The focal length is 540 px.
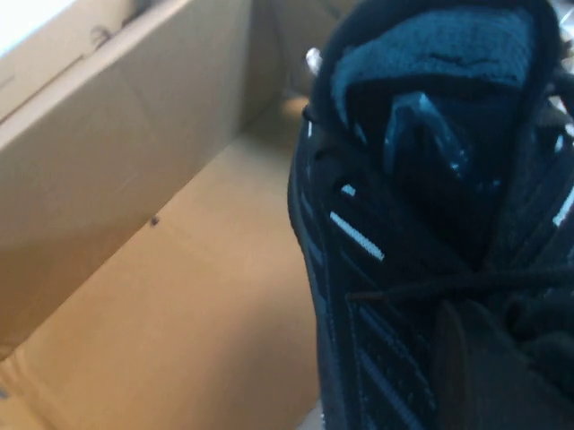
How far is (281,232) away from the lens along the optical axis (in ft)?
1.277

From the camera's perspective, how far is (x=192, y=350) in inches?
13.94

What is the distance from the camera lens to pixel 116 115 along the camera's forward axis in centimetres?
33.5

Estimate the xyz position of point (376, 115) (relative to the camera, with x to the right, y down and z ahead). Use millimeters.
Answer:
(27, -33, 158)

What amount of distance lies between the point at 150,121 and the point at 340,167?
0.243 meters

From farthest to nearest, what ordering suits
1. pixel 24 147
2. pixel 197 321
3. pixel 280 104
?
pixel 280 104, pixel 197 321, pixel 24 147

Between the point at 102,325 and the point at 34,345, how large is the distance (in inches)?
1.87

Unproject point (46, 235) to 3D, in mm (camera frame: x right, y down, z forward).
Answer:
(-148, 5, 341)

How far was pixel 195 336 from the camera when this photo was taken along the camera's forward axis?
0.359m

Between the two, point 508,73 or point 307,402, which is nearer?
point 508,73

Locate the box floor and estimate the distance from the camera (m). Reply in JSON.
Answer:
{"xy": [178, 296], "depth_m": 0.377}

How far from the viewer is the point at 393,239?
0.416ft

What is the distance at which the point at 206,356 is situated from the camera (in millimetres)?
350

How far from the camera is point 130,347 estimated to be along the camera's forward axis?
0.363 metres

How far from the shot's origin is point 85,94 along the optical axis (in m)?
0.313

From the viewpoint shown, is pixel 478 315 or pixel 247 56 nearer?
pixel 478 315

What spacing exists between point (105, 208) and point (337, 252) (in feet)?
0.871
